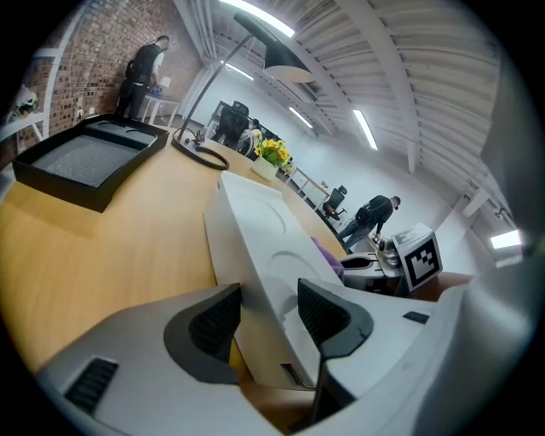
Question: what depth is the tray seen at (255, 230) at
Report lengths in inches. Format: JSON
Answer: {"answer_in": 5.3}

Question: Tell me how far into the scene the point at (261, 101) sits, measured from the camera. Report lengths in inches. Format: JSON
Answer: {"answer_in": 151.9}

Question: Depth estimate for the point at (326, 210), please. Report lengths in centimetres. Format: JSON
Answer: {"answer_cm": 343.6}

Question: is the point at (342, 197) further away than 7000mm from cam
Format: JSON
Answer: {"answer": false}

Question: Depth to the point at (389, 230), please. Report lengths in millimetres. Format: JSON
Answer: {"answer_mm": 2459}

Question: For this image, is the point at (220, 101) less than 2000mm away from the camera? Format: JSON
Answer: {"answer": false}

